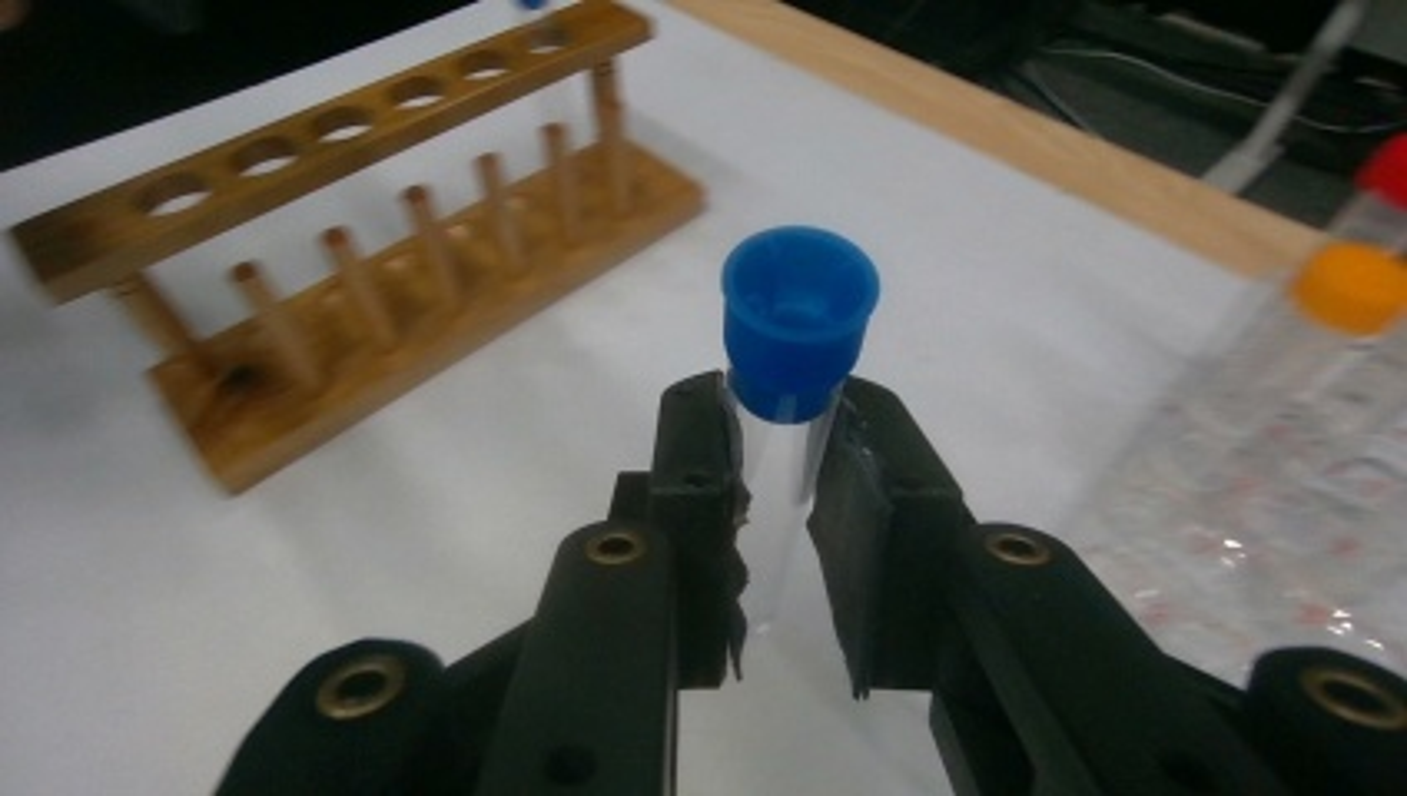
Input: To make the orange cap at column 1352, row 283 bump the blue cap at column 798, row 273 by a sideways shove, should the shove go rightward or leftward, as the camera sees it?
Output: Leftward.
Input: For the orange cap at column 1352, row 283 and the blue cap at column 798, row 273 to be equally far from the camera by moving only the orange cap at column 1352, row 283, should the orange cap at column 1352, row 283 go toward the camera or away from the camera?
Output: Toward the camera.
Input: To slide the blue cap at column 798, row 273 horizontally in the image until it touches the orange cap at column 1352, row 283, which way does the blue cap at column 798, row 273 move, right or left?
Output: Right.
